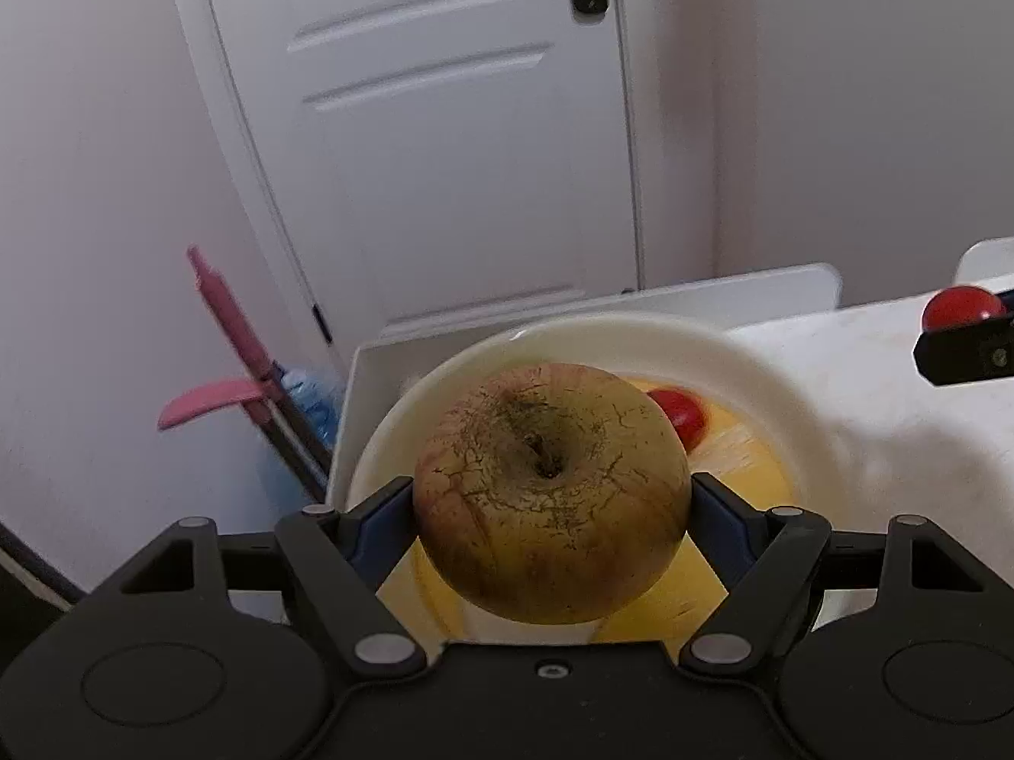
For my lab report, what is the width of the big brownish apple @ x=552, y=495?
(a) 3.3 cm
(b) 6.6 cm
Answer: (b)
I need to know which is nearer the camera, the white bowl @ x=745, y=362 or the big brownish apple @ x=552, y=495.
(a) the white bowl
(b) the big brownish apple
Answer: (b)
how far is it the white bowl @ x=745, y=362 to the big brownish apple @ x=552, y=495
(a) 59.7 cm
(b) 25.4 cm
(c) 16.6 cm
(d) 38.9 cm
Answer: (c)
